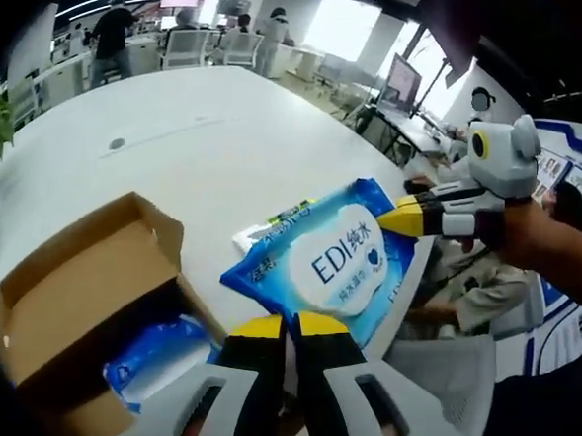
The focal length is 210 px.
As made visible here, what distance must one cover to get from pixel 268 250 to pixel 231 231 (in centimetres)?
17.5

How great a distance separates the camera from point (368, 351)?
22.7cm

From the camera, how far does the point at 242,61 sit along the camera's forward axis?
223.2cm

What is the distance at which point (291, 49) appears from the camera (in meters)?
3.141

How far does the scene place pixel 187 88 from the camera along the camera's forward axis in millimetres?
545

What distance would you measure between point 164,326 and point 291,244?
133 millimetres

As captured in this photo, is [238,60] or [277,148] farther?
[238,60]

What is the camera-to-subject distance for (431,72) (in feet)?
8.595

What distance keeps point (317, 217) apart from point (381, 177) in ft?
1.494

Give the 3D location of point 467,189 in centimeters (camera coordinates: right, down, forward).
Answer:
(18.0, -3.0, 15.4)

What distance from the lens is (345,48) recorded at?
3.233 metres

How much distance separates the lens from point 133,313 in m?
0.117

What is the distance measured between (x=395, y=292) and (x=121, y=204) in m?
0.326

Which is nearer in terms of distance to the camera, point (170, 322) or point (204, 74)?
point (170, 322)

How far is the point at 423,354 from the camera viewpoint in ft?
0.629

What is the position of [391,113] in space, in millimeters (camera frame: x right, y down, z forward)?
(413, -432, 707)

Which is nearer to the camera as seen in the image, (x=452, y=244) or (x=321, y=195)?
(x=321, y=195)

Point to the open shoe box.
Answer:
[86,302]

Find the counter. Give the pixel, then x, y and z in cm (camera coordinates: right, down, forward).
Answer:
[196, 143], at (-19.3, -15.1, 37.4)
